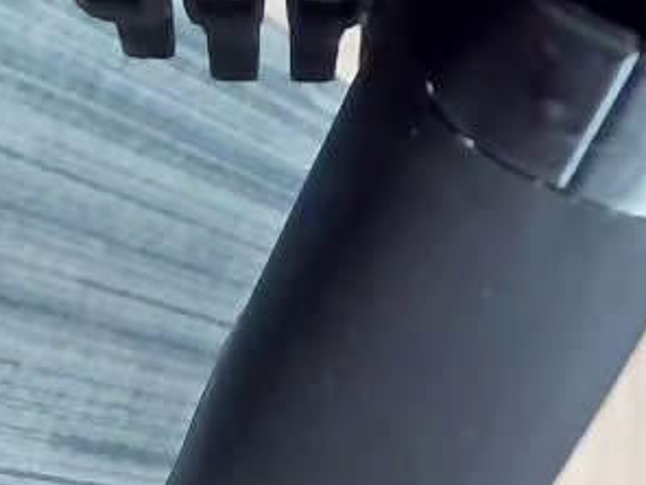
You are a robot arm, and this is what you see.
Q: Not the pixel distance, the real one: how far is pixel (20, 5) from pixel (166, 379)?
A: My estimate is 27.6 centimetres.
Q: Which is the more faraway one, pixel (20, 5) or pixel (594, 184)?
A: Pixel (20, 5), by depth.
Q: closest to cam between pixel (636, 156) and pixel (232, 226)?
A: Pixel (636, 156) is the nearer one.
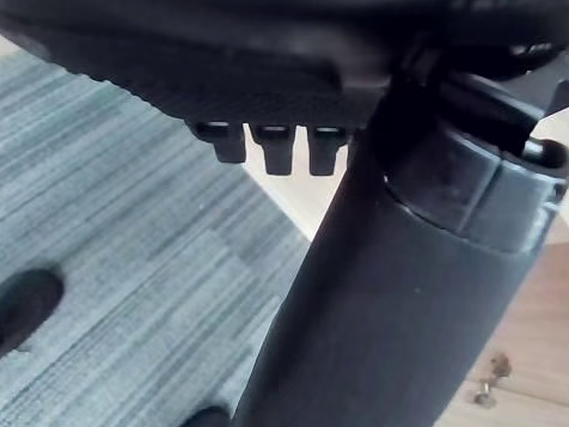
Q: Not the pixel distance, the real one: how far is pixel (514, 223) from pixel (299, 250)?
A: My estimate is 63.0 centimetres.
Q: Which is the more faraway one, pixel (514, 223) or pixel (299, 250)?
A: Pixel (299, 250), by depth.
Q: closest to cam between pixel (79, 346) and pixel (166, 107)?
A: Pixel (166, 107) is the nearer one.
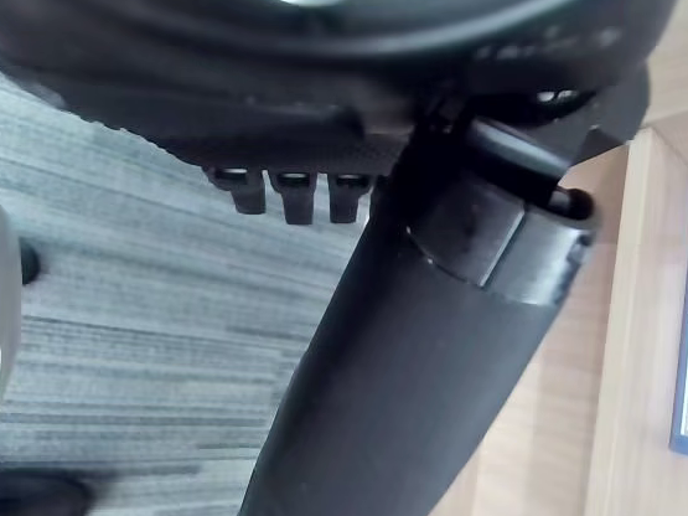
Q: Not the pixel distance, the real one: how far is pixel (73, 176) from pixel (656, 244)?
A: My estimate is 68.0 centimetres.
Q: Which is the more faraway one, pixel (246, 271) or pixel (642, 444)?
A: Pixel (246, 271), by depth.
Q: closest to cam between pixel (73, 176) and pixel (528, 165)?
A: Pixel (528, 165) is the nearer one.
